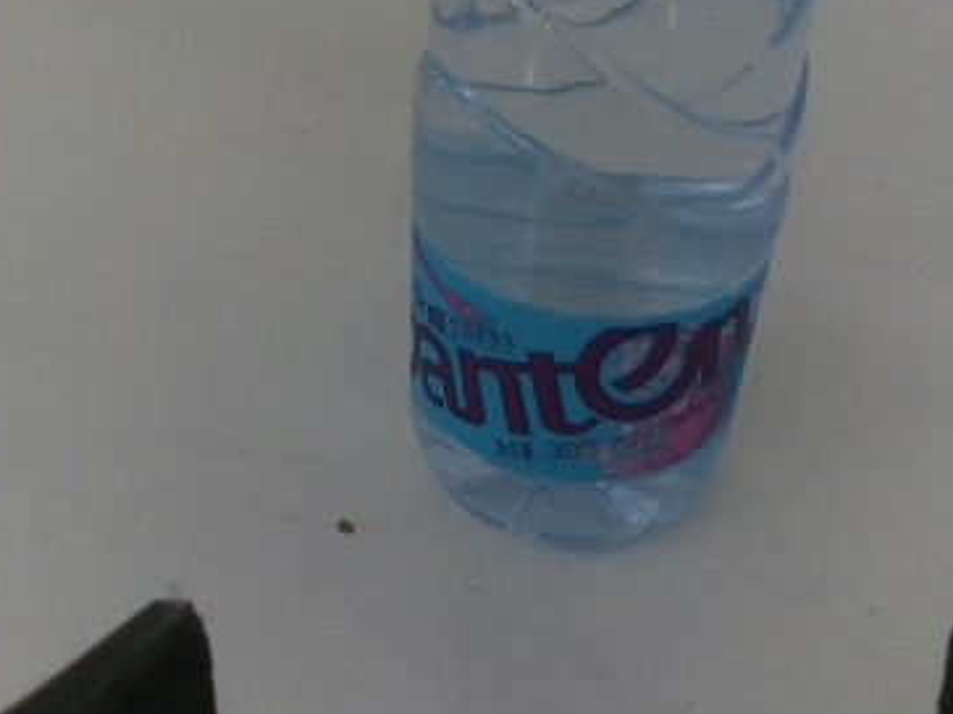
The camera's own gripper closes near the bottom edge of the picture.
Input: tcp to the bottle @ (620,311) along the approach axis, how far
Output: 83 mm.
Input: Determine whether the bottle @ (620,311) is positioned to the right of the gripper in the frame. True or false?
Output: True.
